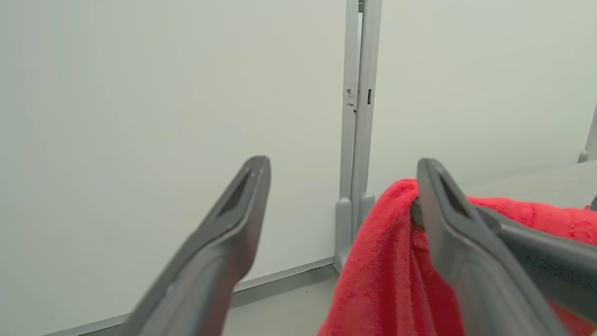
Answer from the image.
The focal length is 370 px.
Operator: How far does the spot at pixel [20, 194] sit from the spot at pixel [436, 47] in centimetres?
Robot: 86.9
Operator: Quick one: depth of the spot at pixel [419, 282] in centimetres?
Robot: 10.8
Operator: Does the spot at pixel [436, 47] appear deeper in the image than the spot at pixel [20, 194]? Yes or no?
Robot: Yes
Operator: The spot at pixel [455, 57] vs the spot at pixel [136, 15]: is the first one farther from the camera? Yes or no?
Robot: Yes
